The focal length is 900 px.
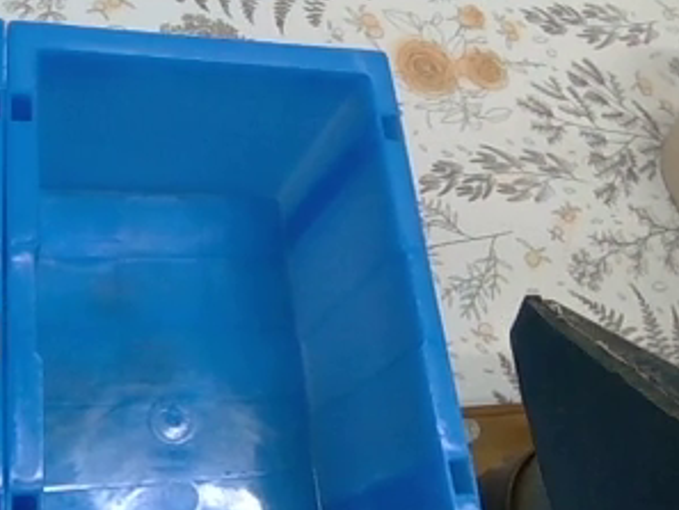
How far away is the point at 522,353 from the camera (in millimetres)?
153

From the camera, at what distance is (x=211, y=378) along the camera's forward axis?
0.40 m

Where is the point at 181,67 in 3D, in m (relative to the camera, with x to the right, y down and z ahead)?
(-0.060, -0.071, 0.334)

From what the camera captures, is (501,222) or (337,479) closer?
(337,479)

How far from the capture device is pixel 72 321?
38.7 cm

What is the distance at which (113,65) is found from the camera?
32.4 centimetres

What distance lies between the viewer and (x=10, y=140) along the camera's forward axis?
292mm

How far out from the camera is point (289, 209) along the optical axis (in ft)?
1.42

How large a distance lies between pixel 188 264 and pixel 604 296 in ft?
0.78

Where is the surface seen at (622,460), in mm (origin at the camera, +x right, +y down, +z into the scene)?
(34, 25, 112)

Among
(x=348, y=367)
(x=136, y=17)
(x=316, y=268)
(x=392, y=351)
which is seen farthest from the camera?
(x=136, y=17)

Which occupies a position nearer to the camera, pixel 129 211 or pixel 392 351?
pixel 392 351

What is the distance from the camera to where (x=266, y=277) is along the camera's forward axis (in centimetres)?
43.1

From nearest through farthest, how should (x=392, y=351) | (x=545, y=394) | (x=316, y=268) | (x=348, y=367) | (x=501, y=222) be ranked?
(x=545, y=394) → (x=392, y=351) → (x=348, y=367) → (x=316, y=268) → (x=501, y=222)

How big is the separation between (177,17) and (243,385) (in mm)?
205

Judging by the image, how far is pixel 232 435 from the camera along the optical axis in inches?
15.63

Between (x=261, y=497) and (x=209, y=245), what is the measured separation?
4.64 inches

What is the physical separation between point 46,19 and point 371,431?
26.5 cm

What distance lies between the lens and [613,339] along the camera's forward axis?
0.12 meters

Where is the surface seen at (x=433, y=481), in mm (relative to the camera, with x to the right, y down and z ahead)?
(31, 77, 313)

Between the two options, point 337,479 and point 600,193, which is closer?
point 337,479

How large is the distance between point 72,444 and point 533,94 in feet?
1.12

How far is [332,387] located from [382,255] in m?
0.07
